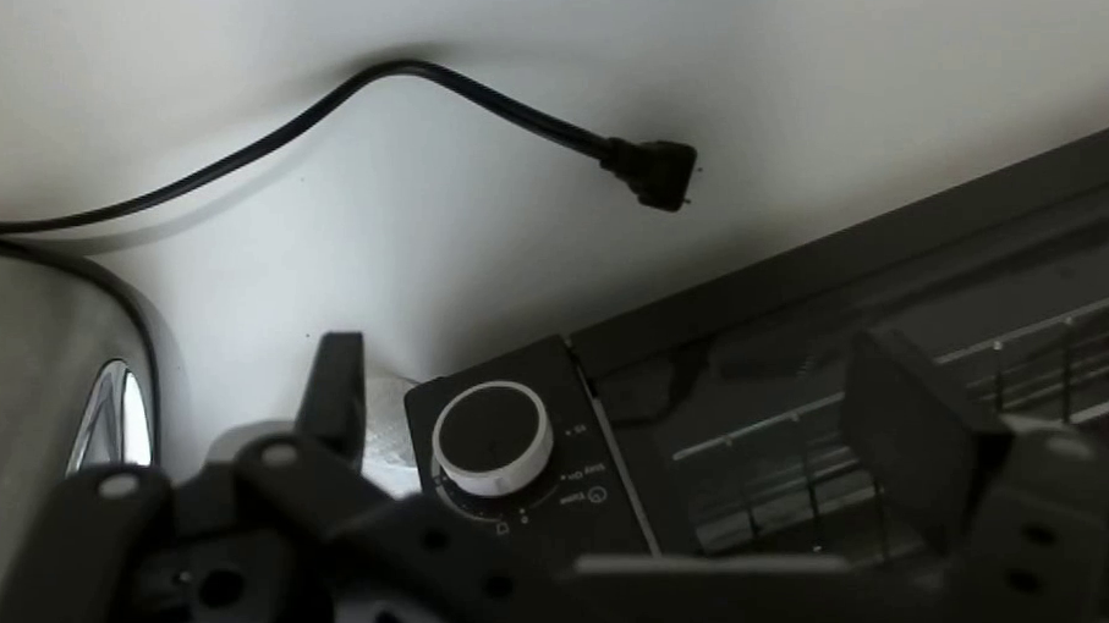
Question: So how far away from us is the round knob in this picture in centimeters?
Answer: Around 31.3cm

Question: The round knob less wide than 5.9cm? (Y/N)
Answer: Y

